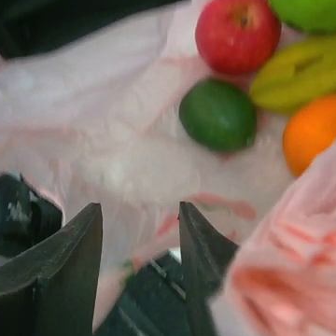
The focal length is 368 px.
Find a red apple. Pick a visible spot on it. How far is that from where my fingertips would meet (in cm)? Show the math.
Where the fingertips would meet: at (139, 211), depth ≈ 14.9 cm
Red apple: at (236, 30), depth ≈ 31.8 cm
Forward = object depth - fingertip depth = 31.8 - 14.9 = 16.9 cm
Right of the fingertips ≈ 7.7 cm
Down from the fingertips ≈ -13.6 cm
Total distance = sqrt(forward^2 + right^2 + down^2) = sqrt(16.9^2 + 7.7^2 + (-13.6)^2) = 23.0 cm
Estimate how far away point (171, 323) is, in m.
0.382
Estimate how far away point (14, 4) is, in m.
0.144
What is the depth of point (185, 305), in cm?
37.7
